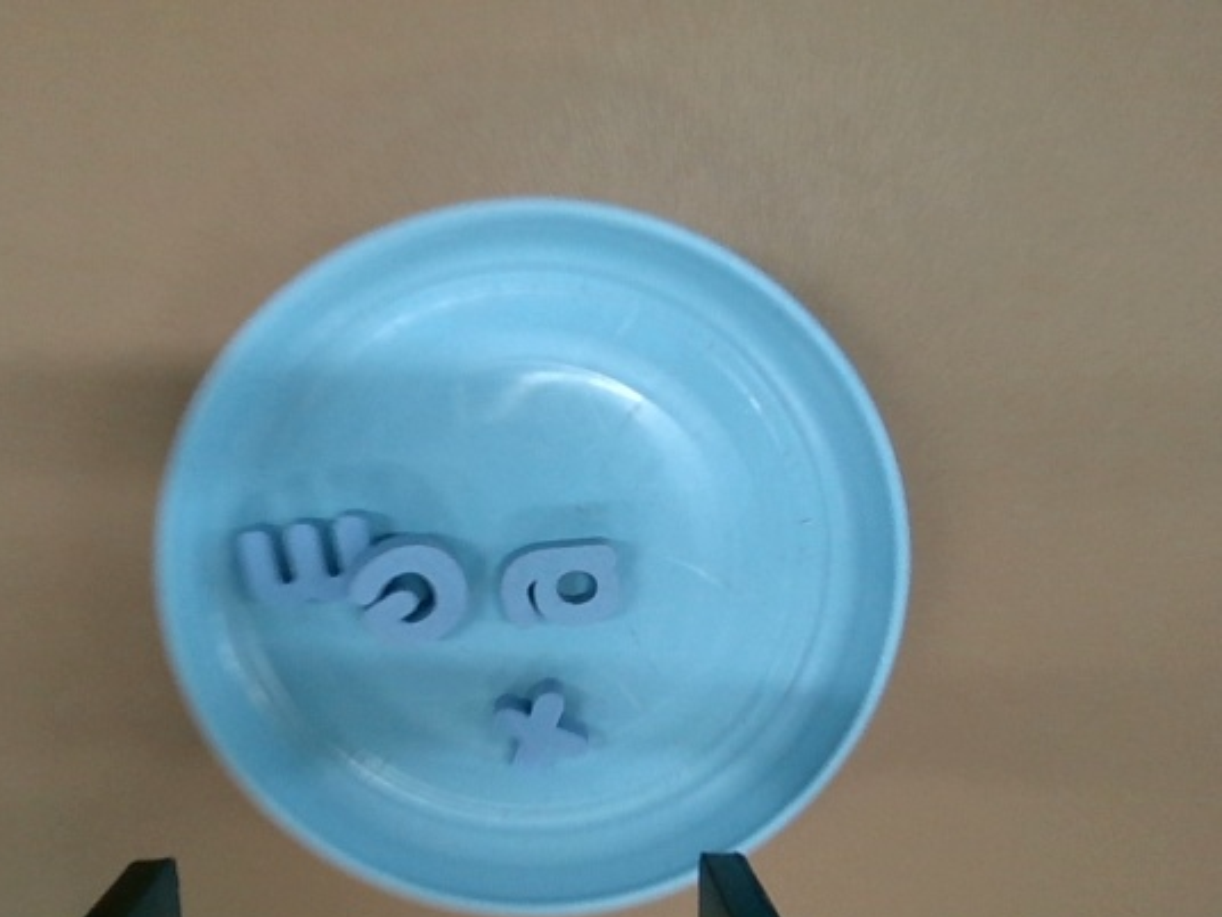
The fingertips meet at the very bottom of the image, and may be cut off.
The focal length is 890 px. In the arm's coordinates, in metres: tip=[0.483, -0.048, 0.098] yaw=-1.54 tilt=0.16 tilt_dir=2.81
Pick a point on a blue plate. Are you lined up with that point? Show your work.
Blue plate: at (500, 377)
Spot straight below the gripper: (476, 663)
Offset right in the picture ≈ 0.009 m
Offset up in the picture ≈ 0.084 m
Picture right, in the arm's axes = (cos(yaw), sin(yaw)) = (cos(-1.54), sin(-1.54)) = (0.031, -1.000)
Picture up, in the arm's axes = (-sin(yaw), cos(yaw)) = (1.000, 0.031)
Move = offset right · picture right + offset up · picture up = 0.009 · (0.031, -1.000) + 0.084 · (1.000, 0.031) = (0.084, -0.006) m
Target = tip + move = (0.483, -0.048) + (0.084, -0.006) = (0.567, -0.054) m
Distance to move = √(0.084² + (-0.006)²) = 0.084 m
Lined up (within 0.02 m)? 0.084 ≥ 0.02, so no
